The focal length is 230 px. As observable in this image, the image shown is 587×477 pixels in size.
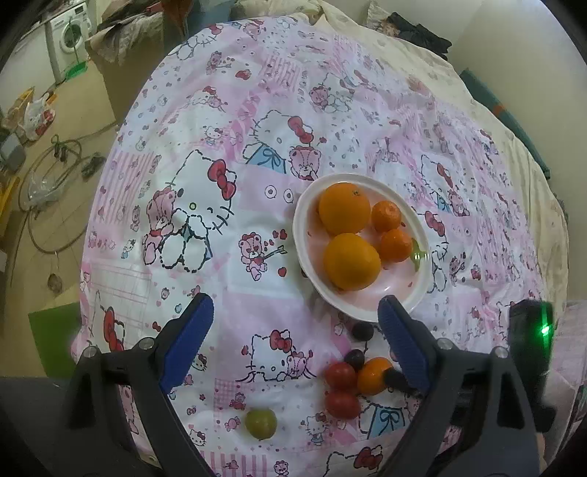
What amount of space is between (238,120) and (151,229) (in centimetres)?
19.2

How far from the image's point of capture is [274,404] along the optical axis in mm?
170

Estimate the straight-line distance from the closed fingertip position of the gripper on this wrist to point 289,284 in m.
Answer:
0.095

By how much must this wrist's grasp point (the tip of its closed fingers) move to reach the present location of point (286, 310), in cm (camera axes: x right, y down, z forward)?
(-0.8, 3.8, 7.9)

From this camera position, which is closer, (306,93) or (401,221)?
(401,221)

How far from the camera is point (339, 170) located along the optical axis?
0.310 meters

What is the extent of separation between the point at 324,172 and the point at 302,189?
4.9 cm

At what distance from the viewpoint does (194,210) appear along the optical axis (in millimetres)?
214

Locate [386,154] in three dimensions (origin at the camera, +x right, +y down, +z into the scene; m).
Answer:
(0.161, -0.143, 0.360)

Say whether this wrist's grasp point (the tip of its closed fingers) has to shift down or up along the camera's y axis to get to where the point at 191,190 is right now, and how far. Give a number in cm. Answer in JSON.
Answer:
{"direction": "up", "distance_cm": 8.2}

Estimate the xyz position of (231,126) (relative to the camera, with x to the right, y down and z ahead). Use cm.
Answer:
(-8.6, -14.8, 27.3)

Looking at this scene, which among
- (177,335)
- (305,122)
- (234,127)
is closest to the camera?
(177,335)

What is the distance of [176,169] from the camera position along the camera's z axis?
8.62 inches

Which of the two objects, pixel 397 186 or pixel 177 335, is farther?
pixel 397 186

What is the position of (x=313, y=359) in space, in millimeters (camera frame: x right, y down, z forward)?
(19, 125, 203)

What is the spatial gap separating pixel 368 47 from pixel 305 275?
32.83 inches

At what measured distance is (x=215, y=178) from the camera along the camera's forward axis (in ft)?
0.762

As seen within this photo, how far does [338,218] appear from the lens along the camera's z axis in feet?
0.804

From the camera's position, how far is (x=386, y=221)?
276mm

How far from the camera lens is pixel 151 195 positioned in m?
0.206

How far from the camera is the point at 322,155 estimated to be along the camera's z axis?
0.308 m

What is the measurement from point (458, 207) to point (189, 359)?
472mm

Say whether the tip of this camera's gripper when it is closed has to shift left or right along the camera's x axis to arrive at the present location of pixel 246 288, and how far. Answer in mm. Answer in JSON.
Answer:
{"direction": "left", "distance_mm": 45}

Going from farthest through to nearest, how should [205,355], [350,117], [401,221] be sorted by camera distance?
1. [350,117]
2. [401,221]
3. [205,355]

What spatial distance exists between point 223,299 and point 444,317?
0.290 meters

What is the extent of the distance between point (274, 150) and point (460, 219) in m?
0.363

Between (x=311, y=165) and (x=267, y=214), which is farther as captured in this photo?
(x=311, y=165)
